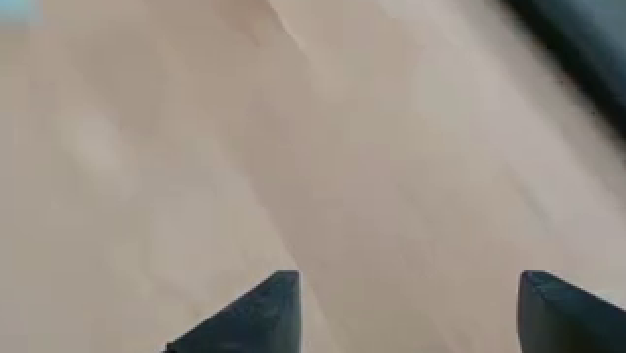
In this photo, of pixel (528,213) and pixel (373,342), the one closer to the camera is pixel (373,342).
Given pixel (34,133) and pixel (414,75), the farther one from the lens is pixel (414,75).
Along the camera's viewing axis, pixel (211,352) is 74 millimeters out.
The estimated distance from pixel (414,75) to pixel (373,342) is 116 millimeters.
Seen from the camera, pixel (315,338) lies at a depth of 184 millimeters.
